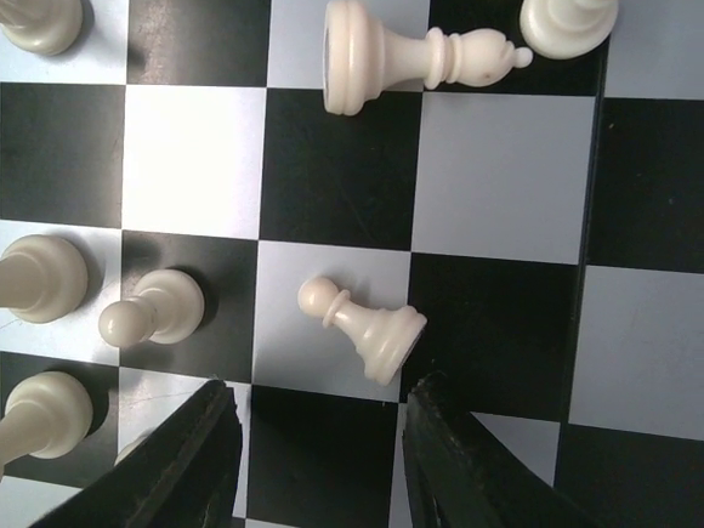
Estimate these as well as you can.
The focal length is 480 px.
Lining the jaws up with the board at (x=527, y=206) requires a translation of four centimetres to the right and four centimetres up.
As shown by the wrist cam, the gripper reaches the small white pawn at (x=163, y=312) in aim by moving up.
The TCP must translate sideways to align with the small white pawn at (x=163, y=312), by three centimetres to the left.
